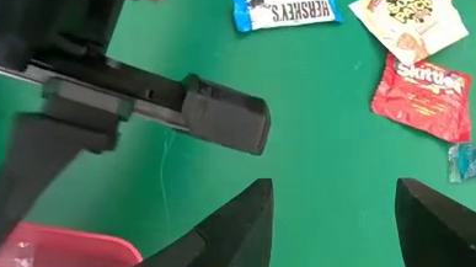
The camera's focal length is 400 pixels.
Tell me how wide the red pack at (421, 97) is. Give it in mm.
About 78 millimetres

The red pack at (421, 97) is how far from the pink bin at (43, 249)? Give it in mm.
About 281 millimetres

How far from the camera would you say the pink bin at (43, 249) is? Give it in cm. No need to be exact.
About 21 centimetres

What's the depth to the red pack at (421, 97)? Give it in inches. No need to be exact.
About 13 inches

